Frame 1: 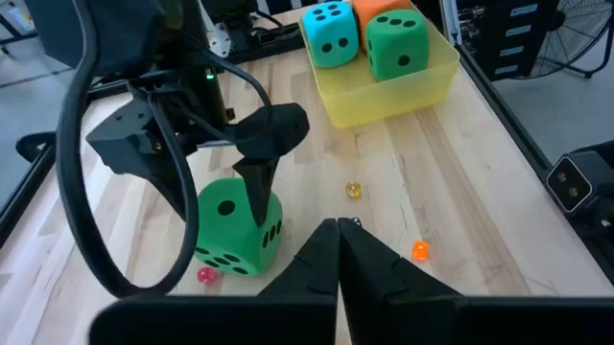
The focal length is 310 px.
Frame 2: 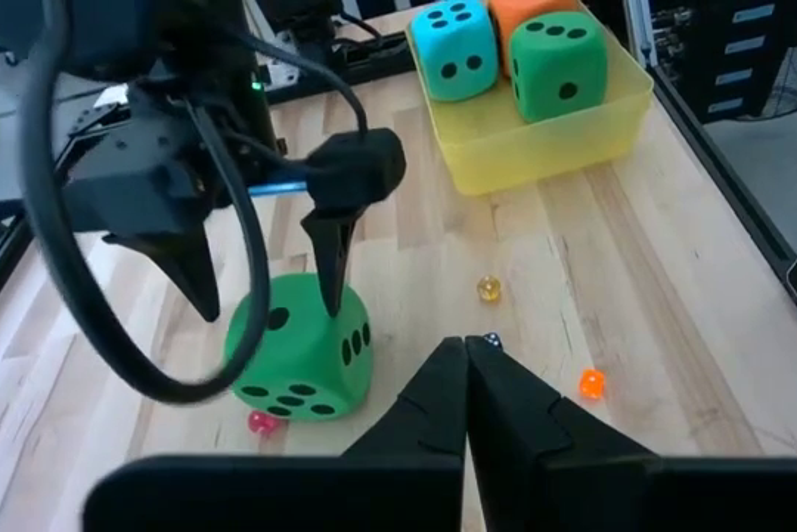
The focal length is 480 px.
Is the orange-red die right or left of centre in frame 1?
right
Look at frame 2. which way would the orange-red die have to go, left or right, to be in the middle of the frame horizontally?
left
